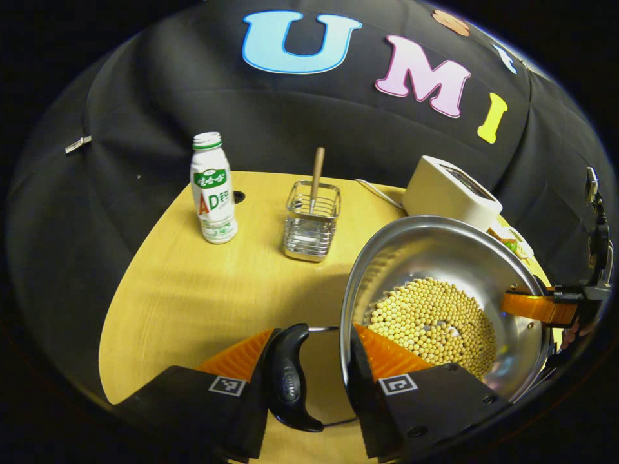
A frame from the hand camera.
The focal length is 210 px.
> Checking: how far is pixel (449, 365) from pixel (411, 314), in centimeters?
The 3D distance between pixel (449, 365) and pixel (411, 314) comes to 13.7 centimeters.
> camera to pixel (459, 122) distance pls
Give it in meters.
Relative to the camera, pixel (459, 122) sits at a depth of 0.505 meters.
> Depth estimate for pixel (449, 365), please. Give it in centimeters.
The distance between the lens and pixel (449, 365) is 5.9 centimeters.
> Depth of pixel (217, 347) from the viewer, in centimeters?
Measured from the camera, pixel (217, 347) is 19.8 centimeters away.
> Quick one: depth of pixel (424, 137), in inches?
From where the picture was taken, pixel (424, 137) is about 22.5 inches away.
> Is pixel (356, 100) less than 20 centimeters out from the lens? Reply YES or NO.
NO
